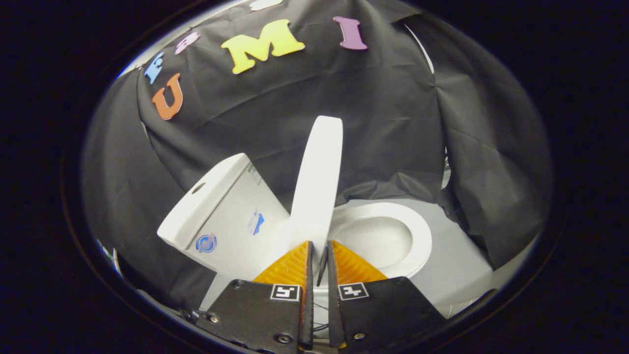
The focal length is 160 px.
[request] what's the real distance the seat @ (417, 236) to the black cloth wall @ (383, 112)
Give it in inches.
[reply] 29.7in
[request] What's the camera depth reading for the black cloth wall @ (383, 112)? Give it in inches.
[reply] 30.7in
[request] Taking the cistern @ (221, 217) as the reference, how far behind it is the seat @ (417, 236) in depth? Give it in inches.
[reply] 2.8in
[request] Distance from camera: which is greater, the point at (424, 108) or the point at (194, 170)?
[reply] the point at (194, 170)
